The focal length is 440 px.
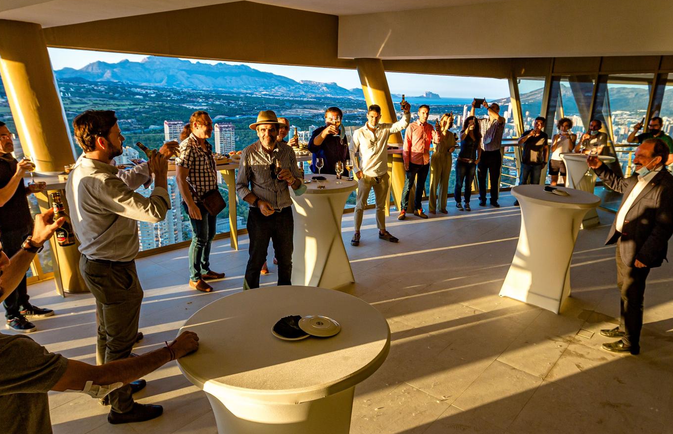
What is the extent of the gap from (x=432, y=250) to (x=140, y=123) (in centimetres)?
426

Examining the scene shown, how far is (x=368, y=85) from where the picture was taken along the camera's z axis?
8.53m

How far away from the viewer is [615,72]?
7.91 meters

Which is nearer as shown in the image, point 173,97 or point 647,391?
point 647,391

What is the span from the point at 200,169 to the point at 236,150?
2.13 m

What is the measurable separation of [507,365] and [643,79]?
21.6ft

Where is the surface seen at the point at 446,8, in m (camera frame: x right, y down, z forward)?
(1.76, -3.32, 7.17)

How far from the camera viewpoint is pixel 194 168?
4379 mm

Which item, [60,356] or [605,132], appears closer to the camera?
[60,356]

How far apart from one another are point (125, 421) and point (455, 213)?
660cm

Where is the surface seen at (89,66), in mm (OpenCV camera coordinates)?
(-3081, -1872, 5530)

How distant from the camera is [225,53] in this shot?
658 centimetres

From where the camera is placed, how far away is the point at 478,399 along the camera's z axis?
116 inches

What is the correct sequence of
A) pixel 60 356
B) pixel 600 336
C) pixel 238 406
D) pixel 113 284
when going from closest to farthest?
pixel 60 356
pixel 238 406
pixel 113 284
pixel 600 336

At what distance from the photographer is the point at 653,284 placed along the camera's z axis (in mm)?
5001

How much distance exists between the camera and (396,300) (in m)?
4.45

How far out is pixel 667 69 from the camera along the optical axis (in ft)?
23.1

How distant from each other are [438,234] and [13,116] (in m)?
5.51

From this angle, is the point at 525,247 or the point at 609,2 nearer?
the point at 525,247

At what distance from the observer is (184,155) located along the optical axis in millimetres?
4293

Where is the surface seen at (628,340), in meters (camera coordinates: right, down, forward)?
(2.39, 1.01, 3.59)

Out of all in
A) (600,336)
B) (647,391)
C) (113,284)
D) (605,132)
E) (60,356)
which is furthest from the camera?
(605,132)

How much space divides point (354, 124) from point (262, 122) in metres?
4.47
